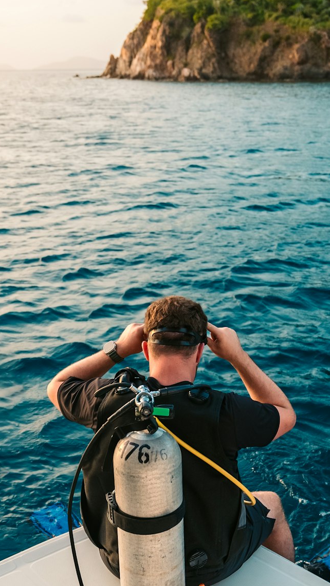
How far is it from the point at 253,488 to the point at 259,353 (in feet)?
9.80

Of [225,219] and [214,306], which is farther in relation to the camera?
[225,219]

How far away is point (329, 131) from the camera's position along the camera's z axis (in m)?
30.3

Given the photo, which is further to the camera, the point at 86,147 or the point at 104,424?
the point at 86,147

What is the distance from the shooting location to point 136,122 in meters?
38.3

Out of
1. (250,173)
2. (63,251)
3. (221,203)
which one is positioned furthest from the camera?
(250,173)

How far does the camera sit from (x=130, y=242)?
550 inches

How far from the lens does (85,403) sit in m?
3.27

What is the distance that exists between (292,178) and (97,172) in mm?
6821

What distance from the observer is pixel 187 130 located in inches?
1322

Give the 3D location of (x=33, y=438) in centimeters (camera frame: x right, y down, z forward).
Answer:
(-140, 156, 661)

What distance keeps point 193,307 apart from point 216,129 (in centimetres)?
3135

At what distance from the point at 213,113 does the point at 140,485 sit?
135ft

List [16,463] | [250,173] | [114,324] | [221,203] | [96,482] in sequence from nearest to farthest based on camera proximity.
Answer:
[96,482] → [16,463] → [114,324] → [221,203] → [250,173]

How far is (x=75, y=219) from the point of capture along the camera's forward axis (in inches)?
632

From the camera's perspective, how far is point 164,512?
8.65ft

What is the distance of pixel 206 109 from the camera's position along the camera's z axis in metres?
45.0

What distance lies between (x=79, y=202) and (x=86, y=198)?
0.48 m

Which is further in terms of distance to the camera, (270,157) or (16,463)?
(270,157)

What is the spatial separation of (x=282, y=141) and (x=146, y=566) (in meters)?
26.8

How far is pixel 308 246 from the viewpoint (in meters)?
13.1

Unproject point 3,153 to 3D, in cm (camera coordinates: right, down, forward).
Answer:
(-681, -590, 2706)

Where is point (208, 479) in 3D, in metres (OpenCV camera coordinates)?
(0.22, 0.92, 3.02)
